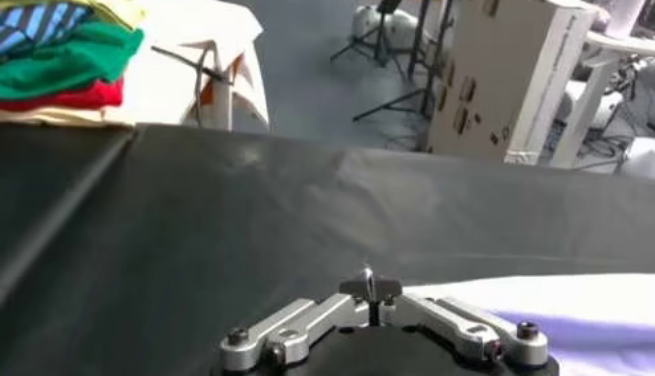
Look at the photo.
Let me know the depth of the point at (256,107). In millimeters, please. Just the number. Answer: 1095
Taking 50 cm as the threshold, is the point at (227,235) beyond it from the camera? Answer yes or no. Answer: No.
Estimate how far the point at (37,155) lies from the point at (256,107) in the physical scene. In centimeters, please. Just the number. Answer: 68.7
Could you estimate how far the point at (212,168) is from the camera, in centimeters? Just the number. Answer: 44.9
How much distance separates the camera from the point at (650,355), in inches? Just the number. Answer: 11.7
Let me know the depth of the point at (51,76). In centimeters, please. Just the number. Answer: 49.7
